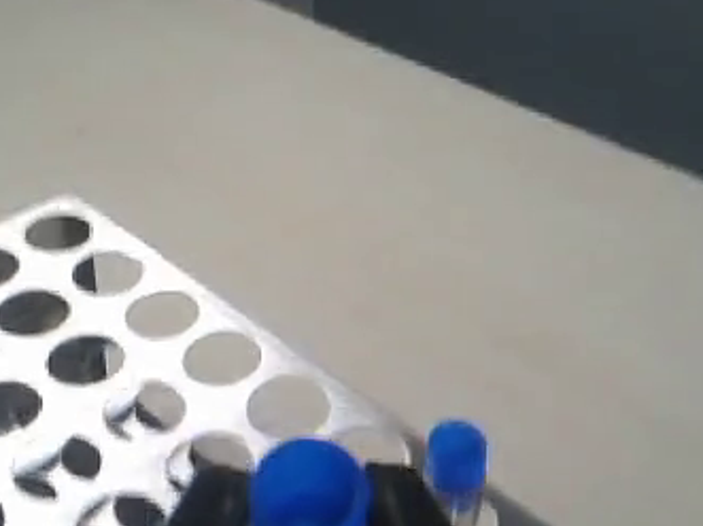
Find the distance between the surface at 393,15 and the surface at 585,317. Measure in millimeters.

The distance is about 690 millimeters.

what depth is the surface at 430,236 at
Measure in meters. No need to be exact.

Maybe 0.48 meters.

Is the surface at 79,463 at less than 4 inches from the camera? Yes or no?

no

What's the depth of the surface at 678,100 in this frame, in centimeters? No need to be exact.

Estimated at 84 centimeters.

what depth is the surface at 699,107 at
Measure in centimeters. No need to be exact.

Estimated at 82 centimeters.

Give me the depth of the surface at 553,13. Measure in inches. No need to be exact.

Looks like 36 inches.

